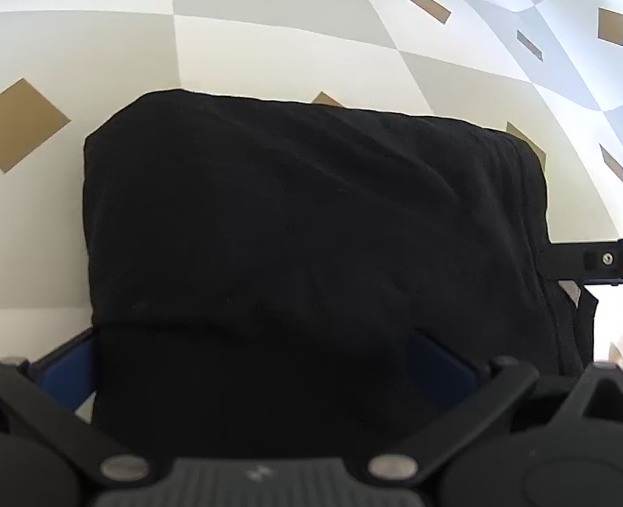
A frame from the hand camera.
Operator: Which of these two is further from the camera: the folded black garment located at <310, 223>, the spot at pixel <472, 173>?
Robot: spot at pixel <472, 173>
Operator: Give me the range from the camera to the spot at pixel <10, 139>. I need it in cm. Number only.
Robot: 17.1
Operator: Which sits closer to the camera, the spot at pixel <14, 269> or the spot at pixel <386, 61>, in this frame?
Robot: spot at pixel <14, 269>
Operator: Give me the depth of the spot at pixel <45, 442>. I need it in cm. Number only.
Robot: 6.2
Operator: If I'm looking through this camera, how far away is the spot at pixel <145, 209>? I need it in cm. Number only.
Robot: 14.4
